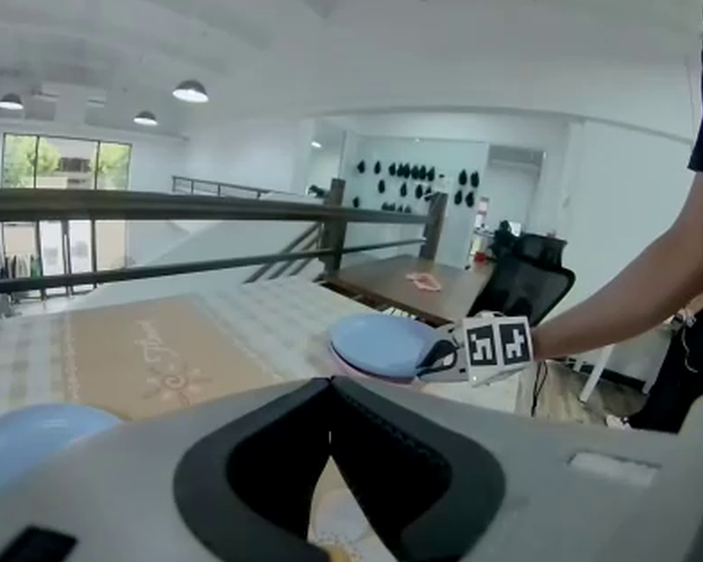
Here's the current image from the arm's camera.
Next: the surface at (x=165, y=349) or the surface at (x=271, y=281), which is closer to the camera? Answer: surface at (x=165, y=349)
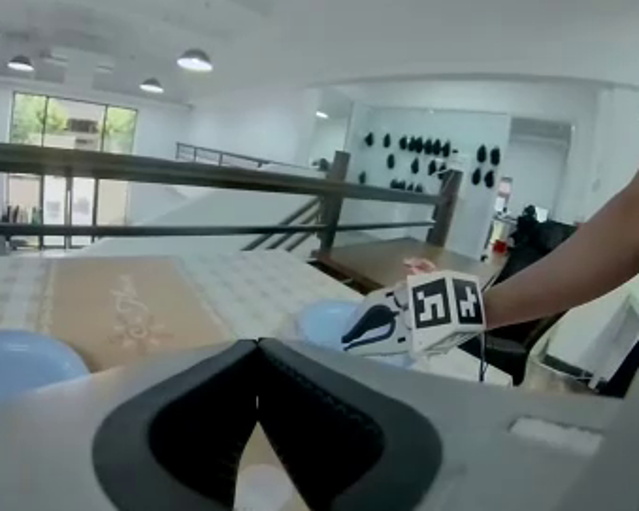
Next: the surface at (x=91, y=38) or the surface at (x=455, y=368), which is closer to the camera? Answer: surface at (x=455, y=368)
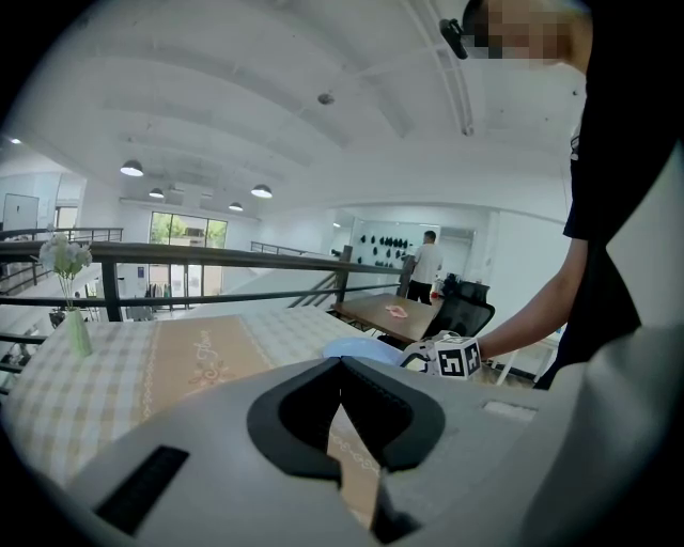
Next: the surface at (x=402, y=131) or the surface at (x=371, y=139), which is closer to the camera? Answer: surface at (x=402, y=131)
